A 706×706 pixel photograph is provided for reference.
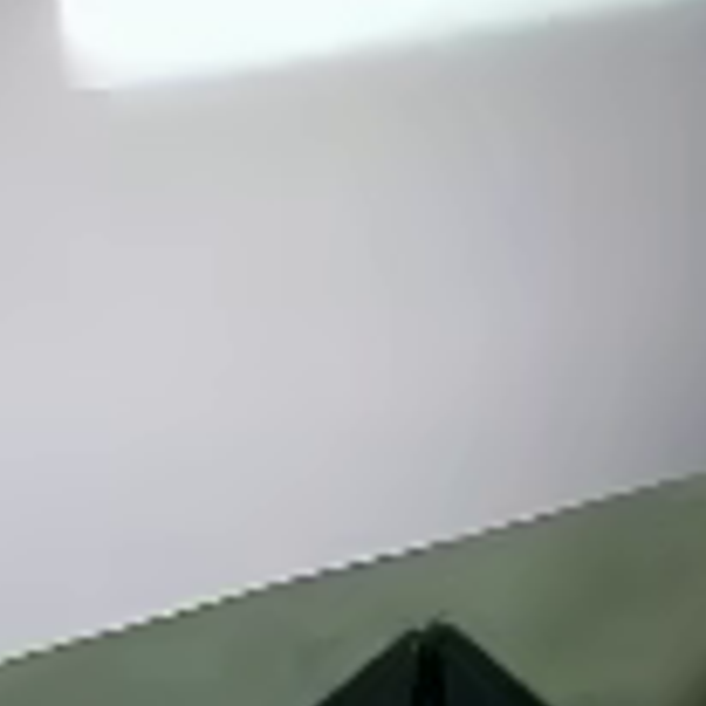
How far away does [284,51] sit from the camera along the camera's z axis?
472mm

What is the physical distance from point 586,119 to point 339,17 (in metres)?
0.078

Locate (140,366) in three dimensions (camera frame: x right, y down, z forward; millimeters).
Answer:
(-58, 4, 451)

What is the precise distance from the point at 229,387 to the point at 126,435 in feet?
0.102

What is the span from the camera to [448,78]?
479 mm

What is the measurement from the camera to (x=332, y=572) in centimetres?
44.6

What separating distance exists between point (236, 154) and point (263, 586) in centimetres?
12.1

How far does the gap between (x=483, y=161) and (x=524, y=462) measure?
8.8 centimetres

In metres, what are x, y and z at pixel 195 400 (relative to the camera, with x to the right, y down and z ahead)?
(-0.043, 0.013, 0.453)

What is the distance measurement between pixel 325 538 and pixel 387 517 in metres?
0.018

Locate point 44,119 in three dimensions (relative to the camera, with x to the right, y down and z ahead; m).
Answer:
(-0.084, -0.064, 0.457)

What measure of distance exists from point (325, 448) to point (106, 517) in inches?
2.49

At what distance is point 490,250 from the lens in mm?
475

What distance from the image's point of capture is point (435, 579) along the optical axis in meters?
0.446

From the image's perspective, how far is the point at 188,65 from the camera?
1.531ft

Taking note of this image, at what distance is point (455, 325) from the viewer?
18.52 inches

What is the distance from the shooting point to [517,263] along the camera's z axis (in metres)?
0.476

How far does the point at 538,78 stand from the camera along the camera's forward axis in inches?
19.07
